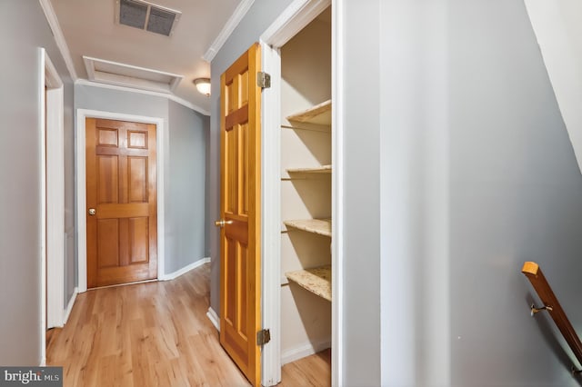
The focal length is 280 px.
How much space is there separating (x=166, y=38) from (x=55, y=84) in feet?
3.39

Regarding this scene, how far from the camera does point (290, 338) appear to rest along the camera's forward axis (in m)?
2.04

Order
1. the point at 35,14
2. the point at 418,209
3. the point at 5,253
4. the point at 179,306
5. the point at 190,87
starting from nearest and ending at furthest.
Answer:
the point at 418,209, the point at 5,253, the point at 35,14, the point at 179,306, the point at 190,87

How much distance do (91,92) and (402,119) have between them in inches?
147

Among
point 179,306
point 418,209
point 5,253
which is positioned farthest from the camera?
point 179,306

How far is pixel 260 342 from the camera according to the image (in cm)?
171

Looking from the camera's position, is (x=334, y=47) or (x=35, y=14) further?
(x=35, y=14)

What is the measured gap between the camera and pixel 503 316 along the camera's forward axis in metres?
1.30

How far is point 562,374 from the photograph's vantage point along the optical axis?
5.35 feet

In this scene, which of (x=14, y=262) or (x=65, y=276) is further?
(x=65, y=276)

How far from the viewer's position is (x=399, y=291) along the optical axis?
41.1 inches

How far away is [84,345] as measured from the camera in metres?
2.23

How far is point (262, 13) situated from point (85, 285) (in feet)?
11.6

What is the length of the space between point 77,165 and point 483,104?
3887 mm

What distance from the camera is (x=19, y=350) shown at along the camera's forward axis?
58.2 inches

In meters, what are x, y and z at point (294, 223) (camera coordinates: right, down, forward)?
(0.02, 0.20, 1.90)

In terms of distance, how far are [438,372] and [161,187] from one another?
3.61m

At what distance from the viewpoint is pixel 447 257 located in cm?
113

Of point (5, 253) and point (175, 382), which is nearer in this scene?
point (5, 253)

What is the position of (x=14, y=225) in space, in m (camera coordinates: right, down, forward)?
(-1.39, 0.16, 1.43)

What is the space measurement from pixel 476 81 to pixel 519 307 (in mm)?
1089

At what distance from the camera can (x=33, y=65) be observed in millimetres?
1728

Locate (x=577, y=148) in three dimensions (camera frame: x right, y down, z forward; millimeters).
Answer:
(1663, -261, 1646)
